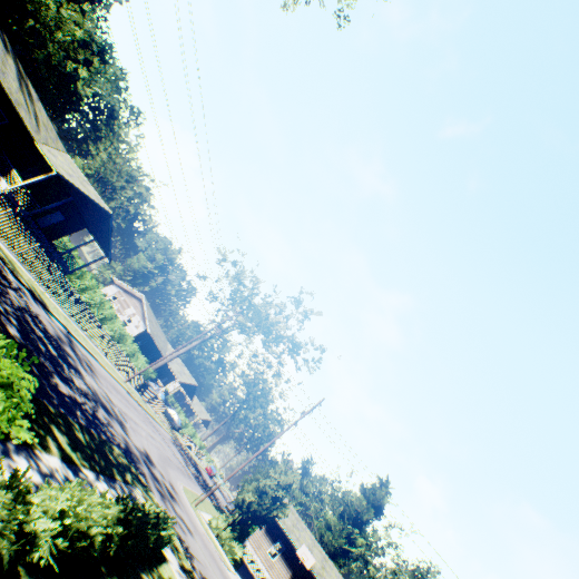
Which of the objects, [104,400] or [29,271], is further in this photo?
[29,271]

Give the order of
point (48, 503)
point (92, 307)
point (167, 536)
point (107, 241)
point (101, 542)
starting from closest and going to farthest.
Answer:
point (48, 503) < point (101, 542) < point (167, 536) < point (107, 241) < point (92, 307)

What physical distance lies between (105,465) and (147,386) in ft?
94.8

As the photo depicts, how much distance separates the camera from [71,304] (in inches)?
970

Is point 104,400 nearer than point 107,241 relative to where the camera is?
Yes

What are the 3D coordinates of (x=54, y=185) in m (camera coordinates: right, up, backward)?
(-21.62, 9.55, -34.59)

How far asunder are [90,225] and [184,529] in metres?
27.5

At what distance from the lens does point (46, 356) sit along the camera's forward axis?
13.4 m

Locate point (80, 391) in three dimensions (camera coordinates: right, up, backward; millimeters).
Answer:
(-8458, -4190, -14973)

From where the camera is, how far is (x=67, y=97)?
7125cm

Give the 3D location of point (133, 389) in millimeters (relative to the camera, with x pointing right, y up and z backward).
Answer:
(-14472, -9375, -33969)

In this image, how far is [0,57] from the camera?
27.6 m

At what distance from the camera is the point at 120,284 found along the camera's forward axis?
57.1 meters

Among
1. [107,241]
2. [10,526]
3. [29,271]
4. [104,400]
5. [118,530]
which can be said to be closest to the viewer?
[10,526]

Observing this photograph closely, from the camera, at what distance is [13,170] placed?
2907 cm

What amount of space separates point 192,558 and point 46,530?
1256 cm

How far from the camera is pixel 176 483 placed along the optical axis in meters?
23.4

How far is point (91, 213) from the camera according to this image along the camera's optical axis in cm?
3314

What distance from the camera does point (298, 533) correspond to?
36.5 metres

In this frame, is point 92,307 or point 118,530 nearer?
point 118,530

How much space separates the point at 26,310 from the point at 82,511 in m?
11.6

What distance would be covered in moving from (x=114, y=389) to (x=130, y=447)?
7.71 meters

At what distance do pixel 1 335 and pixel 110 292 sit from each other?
190 ft
